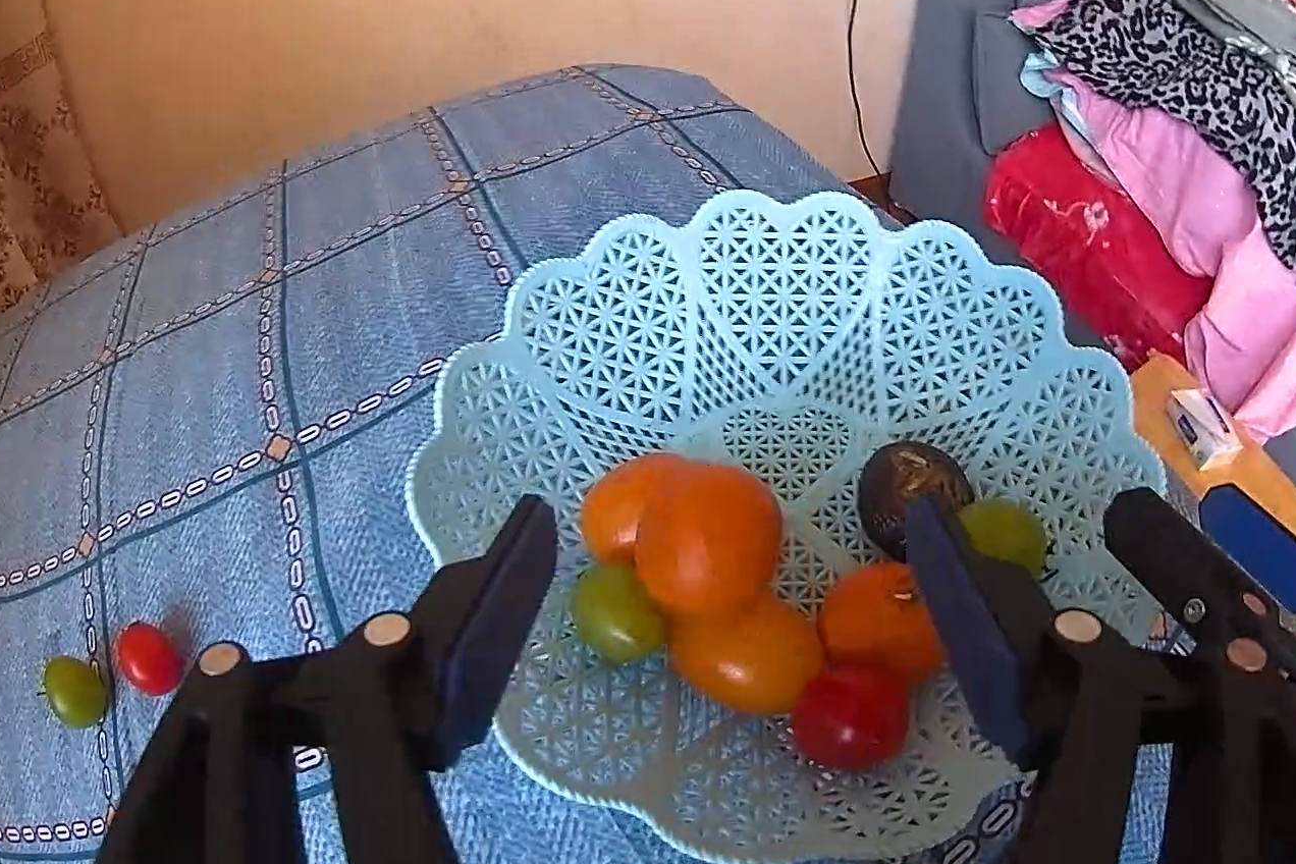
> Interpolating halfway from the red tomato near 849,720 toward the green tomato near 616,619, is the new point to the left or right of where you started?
Left.
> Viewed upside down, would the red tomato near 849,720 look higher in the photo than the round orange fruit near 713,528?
Yes.
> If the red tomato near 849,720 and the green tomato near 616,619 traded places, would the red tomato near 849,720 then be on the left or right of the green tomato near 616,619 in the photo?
Left.
